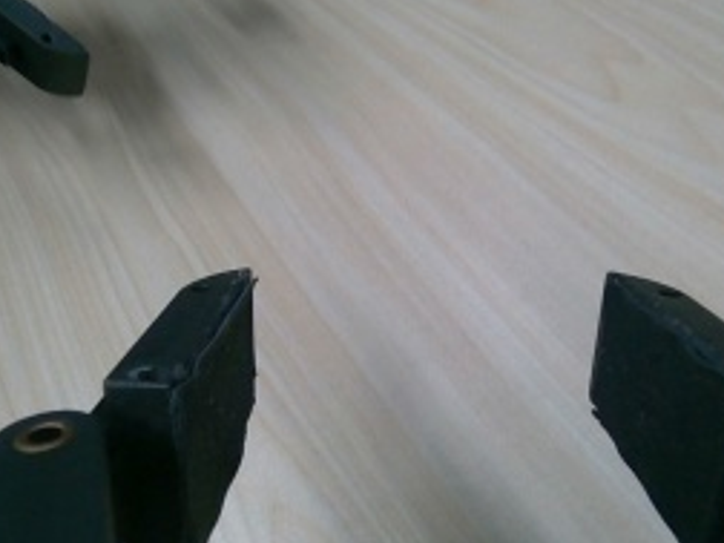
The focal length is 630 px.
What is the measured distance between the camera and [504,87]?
0.234m

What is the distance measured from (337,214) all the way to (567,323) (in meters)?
0.083

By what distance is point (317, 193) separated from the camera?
219 millimetres

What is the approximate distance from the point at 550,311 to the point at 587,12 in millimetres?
142

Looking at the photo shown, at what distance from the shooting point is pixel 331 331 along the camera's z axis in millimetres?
186

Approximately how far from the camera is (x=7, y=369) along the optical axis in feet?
0.650

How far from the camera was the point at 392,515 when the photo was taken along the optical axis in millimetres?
153

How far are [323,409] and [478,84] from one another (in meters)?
0.138

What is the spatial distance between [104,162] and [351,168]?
10.2 cm

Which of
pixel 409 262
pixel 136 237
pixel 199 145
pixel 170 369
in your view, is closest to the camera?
pixel 170 369

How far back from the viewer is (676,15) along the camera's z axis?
240 millimetres

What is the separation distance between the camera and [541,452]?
6.11 inches

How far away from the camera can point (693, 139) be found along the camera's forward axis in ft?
0.668

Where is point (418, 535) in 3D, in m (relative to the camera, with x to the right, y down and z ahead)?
(0.013, 0.063, 0.149)

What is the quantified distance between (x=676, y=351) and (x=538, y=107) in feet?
0.536

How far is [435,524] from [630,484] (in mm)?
47

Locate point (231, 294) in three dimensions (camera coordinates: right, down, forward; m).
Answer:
(-0.019, 0.003, 0.089)

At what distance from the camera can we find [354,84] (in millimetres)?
250

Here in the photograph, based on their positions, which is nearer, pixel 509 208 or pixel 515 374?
pixel 515 374

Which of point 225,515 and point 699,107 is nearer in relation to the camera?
point 225,515

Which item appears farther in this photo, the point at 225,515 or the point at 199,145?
the point at 199,145

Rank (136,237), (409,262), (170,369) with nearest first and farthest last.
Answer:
(170,369)
(409,262)
(136,237)

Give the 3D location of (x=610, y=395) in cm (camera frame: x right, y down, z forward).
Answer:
(3.8, 1.9, 9.5)
